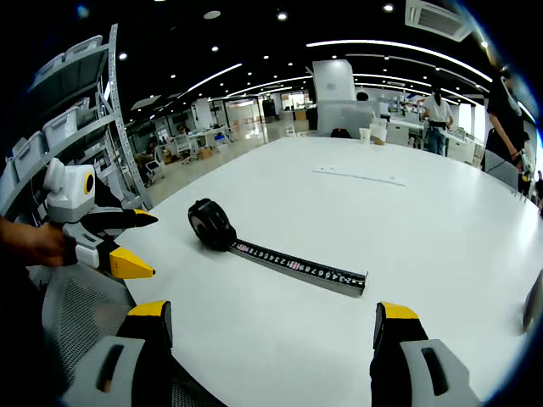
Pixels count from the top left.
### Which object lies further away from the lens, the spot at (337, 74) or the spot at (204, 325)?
the spot at (337, 74)

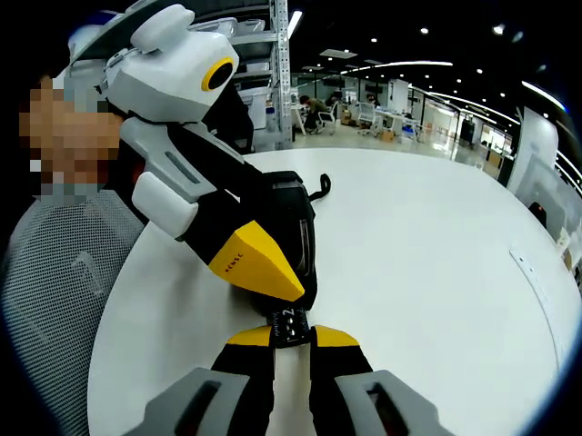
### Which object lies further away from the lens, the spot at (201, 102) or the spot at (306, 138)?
the spot at (306, 138)

